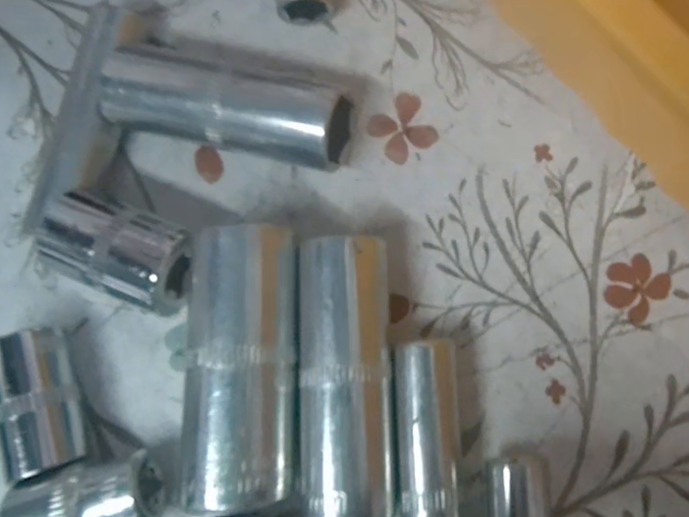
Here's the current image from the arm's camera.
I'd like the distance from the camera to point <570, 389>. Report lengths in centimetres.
12.8 cm.
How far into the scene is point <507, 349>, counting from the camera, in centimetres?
13.3 cm.
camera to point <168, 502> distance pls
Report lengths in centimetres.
14.7 cm.
